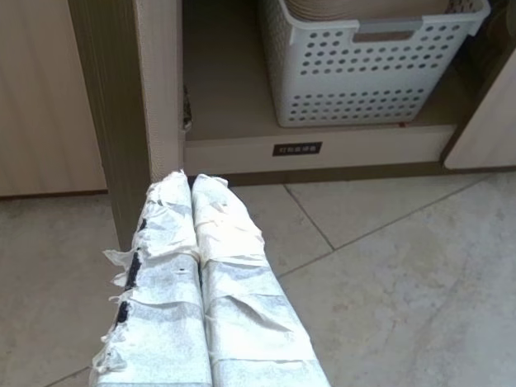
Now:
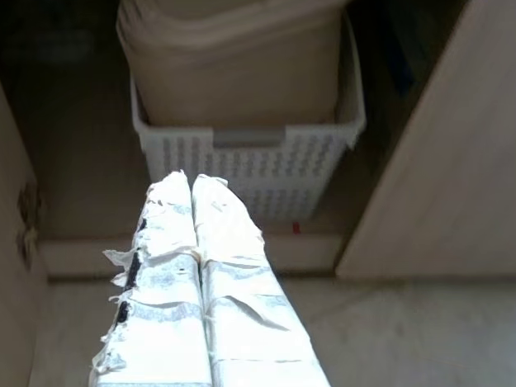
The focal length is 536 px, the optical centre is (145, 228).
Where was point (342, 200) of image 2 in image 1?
[442, 102]
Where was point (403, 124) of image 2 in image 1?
out of view
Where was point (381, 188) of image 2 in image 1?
[507, 63]
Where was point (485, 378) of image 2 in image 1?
out of view
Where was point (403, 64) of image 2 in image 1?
out of view
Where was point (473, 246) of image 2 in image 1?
out of view
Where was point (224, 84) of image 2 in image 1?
out of view
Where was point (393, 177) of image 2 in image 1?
out of view
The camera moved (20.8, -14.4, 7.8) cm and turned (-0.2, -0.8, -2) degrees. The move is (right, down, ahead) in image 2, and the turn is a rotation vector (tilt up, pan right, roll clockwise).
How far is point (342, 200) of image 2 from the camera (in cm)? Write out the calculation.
Match in image 1: (442, 102)
Lens distortion: small
Corrected for the turn = (442, 102) rotated by (0.2, 0.8, 2) degrees = (456, 110)
Shift in x = 456 - 342 = 114 px
Pixels from centre = 456 - 145 = 311 px
Depth = (focal length * move right - pixels from centre * move ahead) / shift = (536 * 20.8 - 311 * 7.8) / 114 = (11148.8 - 2425.8) / 114 = 8723 / 114 = 76.5 cm
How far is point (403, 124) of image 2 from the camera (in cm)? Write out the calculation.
Match in image 1: out of view, so can't triangulate
Estimated depth ≈ 48.3 cm
